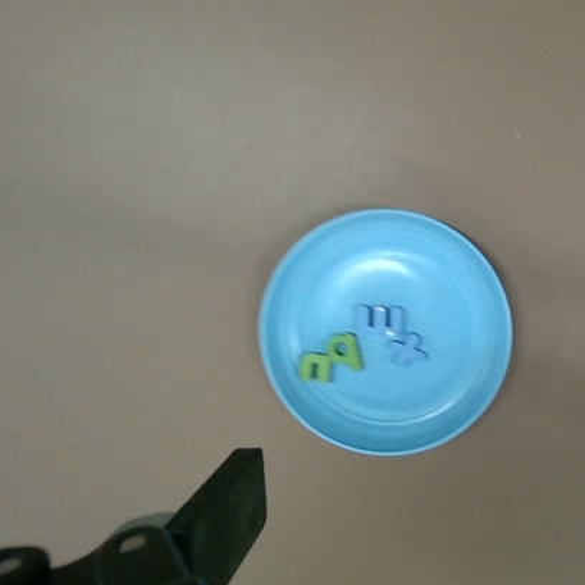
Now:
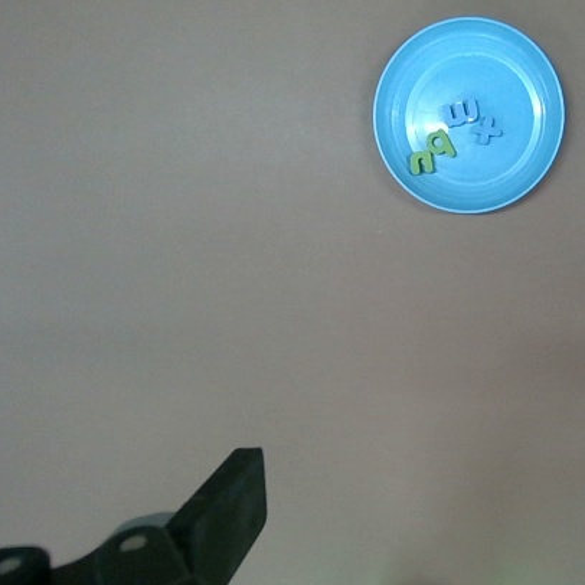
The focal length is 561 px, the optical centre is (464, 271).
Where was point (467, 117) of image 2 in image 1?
[387, 329]
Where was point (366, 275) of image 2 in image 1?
hidden
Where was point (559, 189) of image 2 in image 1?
[484, 435]
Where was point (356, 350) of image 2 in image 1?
hidden
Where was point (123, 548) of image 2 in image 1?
on the gripper
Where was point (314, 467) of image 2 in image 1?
out of view
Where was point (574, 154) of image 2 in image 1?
[510, 398]
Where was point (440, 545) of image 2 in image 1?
out of view
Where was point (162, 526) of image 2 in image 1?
on the gripper
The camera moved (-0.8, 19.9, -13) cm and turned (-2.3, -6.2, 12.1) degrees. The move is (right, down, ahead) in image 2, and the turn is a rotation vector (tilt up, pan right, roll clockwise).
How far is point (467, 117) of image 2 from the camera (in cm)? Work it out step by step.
In image 1: (387, 329)
Lens distortion: small
Corrected for the turn = (387, 329) rotated by (2.3, 6.2, -12.1) degrees = (459, 314)
Parallax in y = 314 - 117 = 197 px
Pixels from centre = 314 - 271 = 43 px
Depth = (focal length * move down - pixels from centre * move ahead) / parallax = (561 * 19.9 - 43 * (-13)) / 197 = (11163.9 - (-559)) / 197 = 11722.9 / 197 = 59.5 cm
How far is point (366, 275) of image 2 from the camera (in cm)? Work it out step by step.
In image 1: hidden, so can't triangulate
Estimated depth: about 63.5 cm
